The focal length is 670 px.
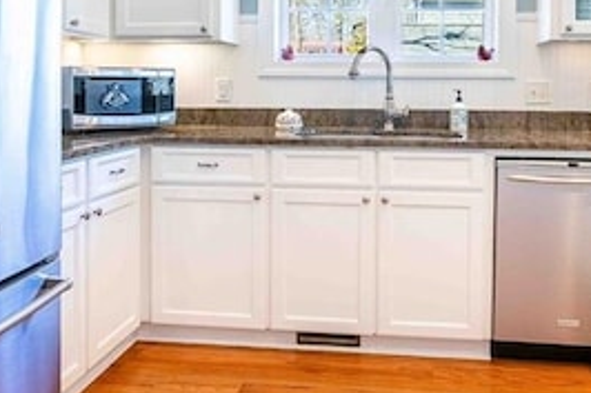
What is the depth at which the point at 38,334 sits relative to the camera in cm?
177

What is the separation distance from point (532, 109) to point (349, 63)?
903 mm

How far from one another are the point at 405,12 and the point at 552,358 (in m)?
1.69

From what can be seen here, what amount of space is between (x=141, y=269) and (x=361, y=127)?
1.18 meters

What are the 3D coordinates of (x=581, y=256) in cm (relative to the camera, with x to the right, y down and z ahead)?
(111, 22, 257)

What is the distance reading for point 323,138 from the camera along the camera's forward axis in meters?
2.69

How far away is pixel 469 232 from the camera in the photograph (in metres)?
2.64

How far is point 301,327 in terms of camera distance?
284 centimetres

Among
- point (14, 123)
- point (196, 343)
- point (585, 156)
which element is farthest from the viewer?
point (196, 343)

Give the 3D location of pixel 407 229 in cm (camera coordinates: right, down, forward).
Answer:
(46, 12, 269)

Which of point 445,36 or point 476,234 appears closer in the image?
point 476,234

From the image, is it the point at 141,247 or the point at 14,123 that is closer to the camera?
the point at 14,123

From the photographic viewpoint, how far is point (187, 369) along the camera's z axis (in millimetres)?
2713

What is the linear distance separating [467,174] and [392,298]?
586 mm

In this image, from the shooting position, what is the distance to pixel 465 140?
2559 millimetres

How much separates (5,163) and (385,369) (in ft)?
5.58

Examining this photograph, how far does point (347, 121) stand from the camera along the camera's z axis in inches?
127

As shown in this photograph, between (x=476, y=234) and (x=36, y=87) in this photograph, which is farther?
(x=476, y=234)

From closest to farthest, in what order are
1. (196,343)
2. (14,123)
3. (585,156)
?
(14,123) < (585,156) < (196,343)

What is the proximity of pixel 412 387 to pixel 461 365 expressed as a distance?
289mm

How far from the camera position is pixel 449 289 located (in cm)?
270

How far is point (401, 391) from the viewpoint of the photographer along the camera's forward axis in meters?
2.49

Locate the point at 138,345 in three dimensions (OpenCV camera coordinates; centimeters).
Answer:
(-64, 60, 295)
